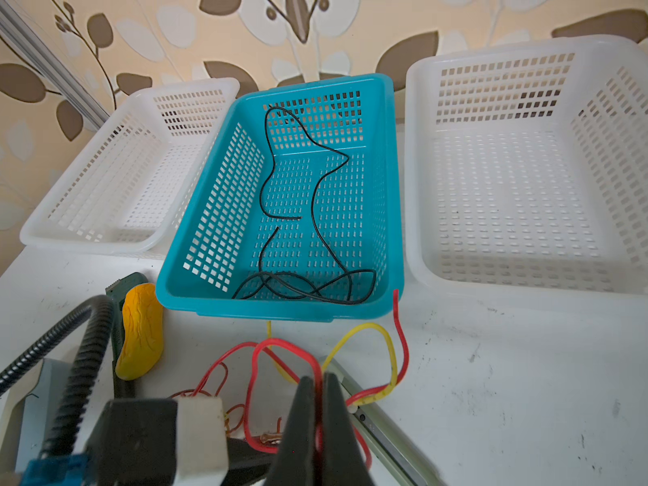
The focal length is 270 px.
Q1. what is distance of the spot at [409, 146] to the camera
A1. ~319 mm

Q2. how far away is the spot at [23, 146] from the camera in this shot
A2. ~573 mm

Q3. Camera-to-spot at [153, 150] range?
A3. ~573 mm

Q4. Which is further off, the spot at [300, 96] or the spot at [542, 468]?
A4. the spot at [300, 96]

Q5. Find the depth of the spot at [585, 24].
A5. ~363 mm

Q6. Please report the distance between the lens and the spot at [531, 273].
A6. ~322 mm

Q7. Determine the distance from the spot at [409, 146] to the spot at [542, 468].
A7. ~313 mm

